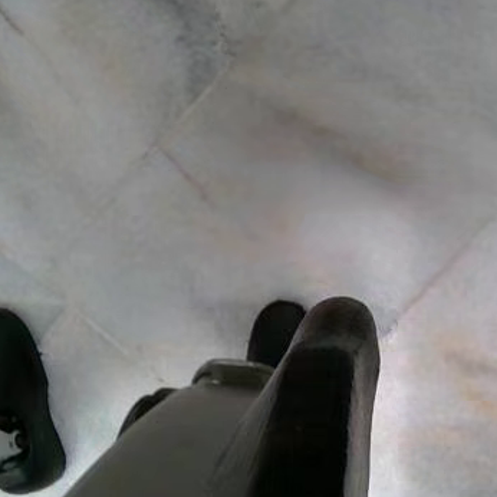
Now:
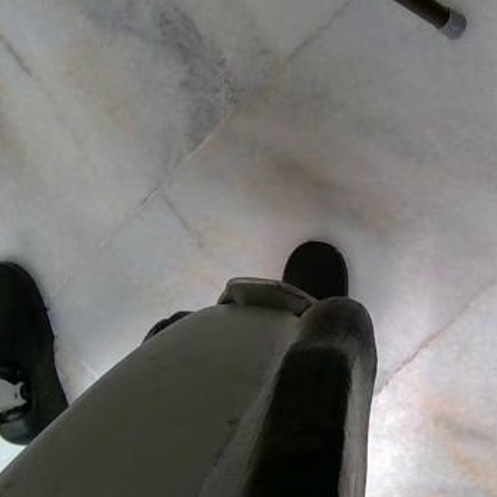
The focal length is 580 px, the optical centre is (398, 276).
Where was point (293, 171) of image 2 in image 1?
[293, 120]
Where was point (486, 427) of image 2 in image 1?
[495, 361]
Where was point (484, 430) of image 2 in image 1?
[494, 364]
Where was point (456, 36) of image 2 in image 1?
out of view
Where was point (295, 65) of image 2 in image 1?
[289, 16]
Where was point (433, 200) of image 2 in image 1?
[430, 142]
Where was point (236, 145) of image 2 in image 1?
[235, 97]
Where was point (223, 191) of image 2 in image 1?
[224, 143]
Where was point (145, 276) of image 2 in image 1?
[150, 231]
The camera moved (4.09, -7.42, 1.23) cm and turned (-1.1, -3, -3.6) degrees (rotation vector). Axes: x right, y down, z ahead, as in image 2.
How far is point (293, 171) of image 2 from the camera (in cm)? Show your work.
In image 1: (293, 120)
Lens distortion: small
Corrected for the turn = (293, 120) rotated by (1.1, 3, 3.6) degrees = (334, 104)
Parallax in y = 104 - 171 = -67 px
Pixels from centre = 104 - 276 = -172 px
Depth = (focal length * move down - pixels from centre * move ahead) / parallax = (580 * (-7.42) - (-172) * 1.23) / (-67) = (-4303.6 - (-211.56)) / (-67) = -4092.04 / (-67) = 61.1 cm
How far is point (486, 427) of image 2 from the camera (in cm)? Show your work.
In image 1: (495, 361)
Lens distortion: small
Corrected for the turn = (495, 361) rotated by (1.1, 3, 3.6) degrees = (521, 357)
Parallax in y = 357 - 427 = -70 px
Pixels from centre = 357 - 276 = 81 px
Depth = (focal length * move down - pixels from centre * move ahead) / parallax = (580 * (-7.42) - 81 * 1.23) / (-70) = (-4303.6 - 99.63) / (-70) = -4403.23 / (-70) = 62.9 cm
